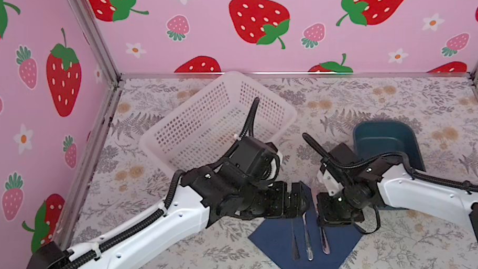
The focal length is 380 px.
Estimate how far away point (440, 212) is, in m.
0.566
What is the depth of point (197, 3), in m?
1.085
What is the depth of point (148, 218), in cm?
49.9
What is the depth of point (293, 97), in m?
1.189
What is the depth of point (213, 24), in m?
1.141
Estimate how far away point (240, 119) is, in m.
1.117
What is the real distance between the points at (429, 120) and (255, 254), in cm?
64.1
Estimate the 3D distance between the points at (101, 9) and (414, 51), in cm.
95.1
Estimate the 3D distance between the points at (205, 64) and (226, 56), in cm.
8.1
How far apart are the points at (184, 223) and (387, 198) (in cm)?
33.6
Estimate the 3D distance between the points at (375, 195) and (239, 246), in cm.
38.1
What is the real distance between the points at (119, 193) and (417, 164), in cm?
76.2
